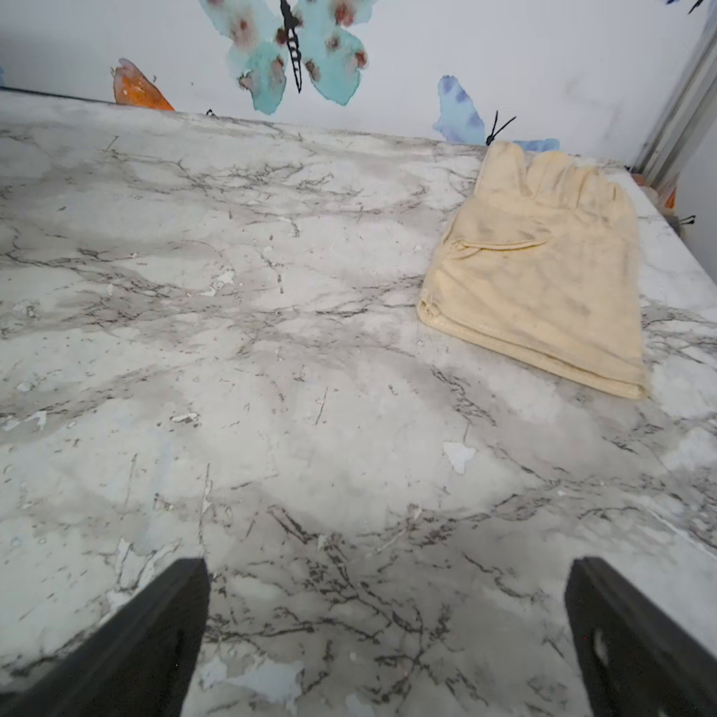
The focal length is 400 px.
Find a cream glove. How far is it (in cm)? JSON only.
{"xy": [546, 273], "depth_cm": 26.5}
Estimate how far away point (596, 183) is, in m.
0.344
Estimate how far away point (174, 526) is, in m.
0.156
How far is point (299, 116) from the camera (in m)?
0.390
